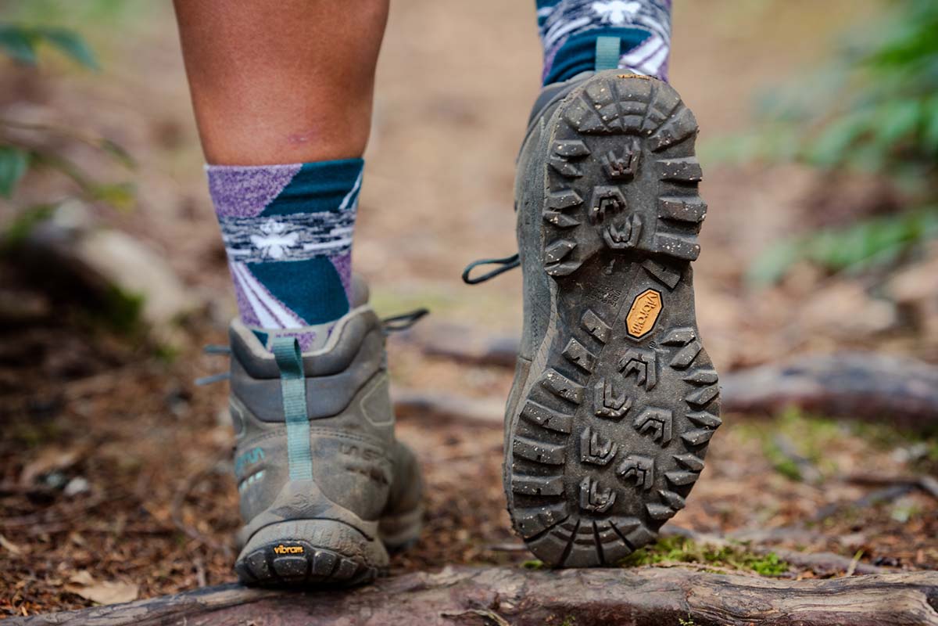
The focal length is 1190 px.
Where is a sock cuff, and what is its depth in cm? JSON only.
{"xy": [284, 187], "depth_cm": 67.8}
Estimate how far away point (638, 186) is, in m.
0.64
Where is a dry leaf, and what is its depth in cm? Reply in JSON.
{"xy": [102, 589], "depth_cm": 71.3}
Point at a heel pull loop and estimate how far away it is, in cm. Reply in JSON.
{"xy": [294, 406], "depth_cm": 68.4}
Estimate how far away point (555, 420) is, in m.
0.64
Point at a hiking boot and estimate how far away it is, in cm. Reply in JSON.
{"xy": [606, 321], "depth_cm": 65.0}
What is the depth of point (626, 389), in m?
0.65
